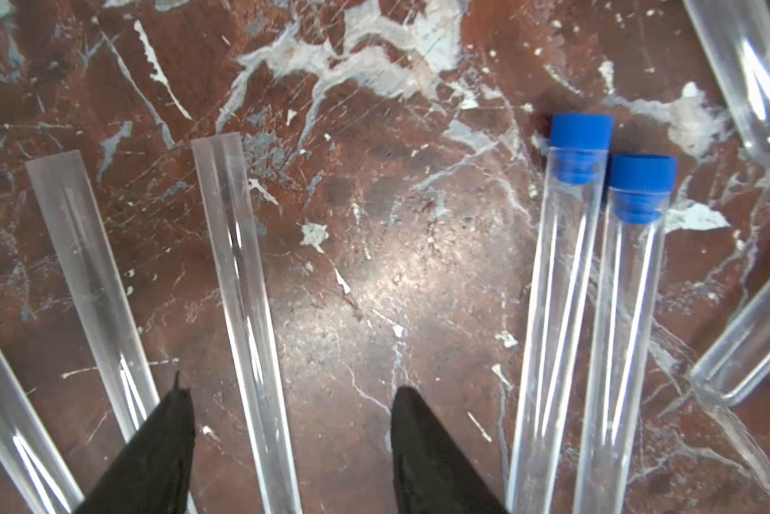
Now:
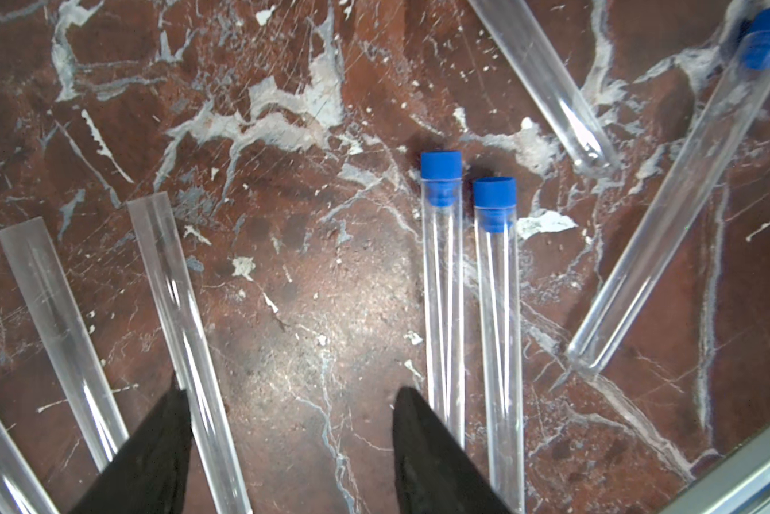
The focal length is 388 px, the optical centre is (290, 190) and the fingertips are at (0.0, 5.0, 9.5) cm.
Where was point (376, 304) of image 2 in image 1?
[468, 296]
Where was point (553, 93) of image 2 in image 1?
[738, 49]
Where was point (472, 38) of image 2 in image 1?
out of view
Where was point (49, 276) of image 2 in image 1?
[83, 223]
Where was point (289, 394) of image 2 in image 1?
[352, 388]
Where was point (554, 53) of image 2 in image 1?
out of view
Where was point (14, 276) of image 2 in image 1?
[43, 219]
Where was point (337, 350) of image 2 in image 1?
[415, 344]
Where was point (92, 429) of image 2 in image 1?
[123, 404]
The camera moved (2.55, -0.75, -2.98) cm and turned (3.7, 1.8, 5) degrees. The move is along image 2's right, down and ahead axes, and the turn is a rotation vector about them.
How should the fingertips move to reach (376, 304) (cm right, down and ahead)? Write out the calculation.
In image 1: (468, 296)
Lens distortion: small
Corrected for the turn = (468, 296) rotated by (-3.7, -1.8, -5) degrees = (466, 306)
Shift in x = 466 - 376 = 90 px
Pixels from centre = 466 - 290 = 176 px
Depth = (focal length * move right - pixels from centre * move ahead) / shift = (388 * 2.55 - 176 * (-2.98)) / 90 = (989.4 - (-524.48)) / 90 = 1513.88 / 90 = 16.8 cm
Right of the camera: about 3.7 cm
Down from the camera: about 4.6 cm
From the fingertips = (right, down, depth) - fingertips = (3.7, 4.6, 16.8) - (0.0, 5.0, 9.5) = (3.7, -0.4, 7.3) cm
Between the fingers? no
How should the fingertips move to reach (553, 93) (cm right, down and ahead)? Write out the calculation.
In image 1: (738, 49)
Lens distortion: small
Corrected for the turn = (738, 49) rotated by (-3.7, -1.8, -5) degrees = (689, 45)
Shift in x = 689 - 553 = 136 px
Pixels from centre = 689 - 290 = 399 px
Depth = (focal length * move right - pixels from centre * move ahead) / shift = (388 * 2.55 - 399 * (-2.98)) / 136 = (989.4 - (-1189.02)) / 136 = 2178.42 / 136 = 16.0 cm
Right of the camera: about 10.9 cm
Down from the camera: about -3.8 cm
From the fingertips = (right, down, depth) - fingertips = (10.9, -3.8, 16.0) - (0.0, 5.0, 9.5) = (10.9, -8.8, 6.5) cm
Between the fingers? no
